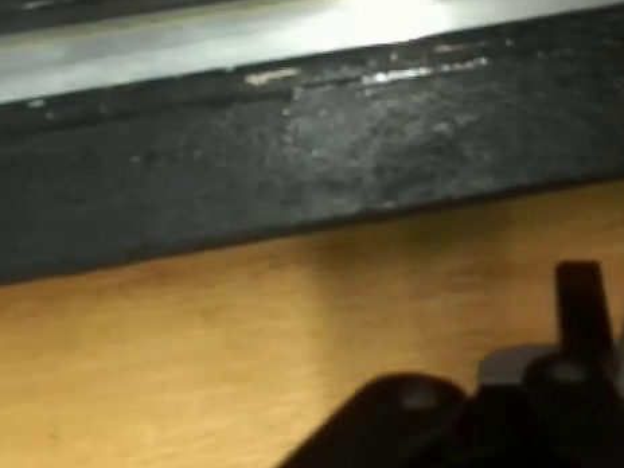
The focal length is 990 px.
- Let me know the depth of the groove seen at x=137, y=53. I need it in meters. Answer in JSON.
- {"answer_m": 0.166}
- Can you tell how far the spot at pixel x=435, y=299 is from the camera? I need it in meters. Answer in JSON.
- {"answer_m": 0.206}
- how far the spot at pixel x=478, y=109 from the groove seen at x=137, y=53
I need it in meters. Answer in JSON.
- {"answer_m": 0.055}
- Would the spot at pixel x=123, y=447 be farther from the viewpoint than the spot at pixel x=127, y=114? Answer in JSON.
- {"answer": true}
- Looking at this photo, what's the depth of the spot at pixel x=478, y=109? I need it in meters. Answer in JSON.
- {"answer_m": 0.154}
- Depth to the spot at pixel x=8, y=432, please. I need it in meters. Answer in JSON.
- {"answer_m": 0.220}
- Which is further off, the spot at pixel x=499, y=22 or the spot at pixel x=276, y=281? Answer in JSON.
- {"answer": "spot at pixel x=276, y=281"}
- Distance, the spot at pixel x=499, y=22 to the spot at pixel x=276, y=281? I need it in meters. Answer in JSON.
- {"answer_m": 0.081}
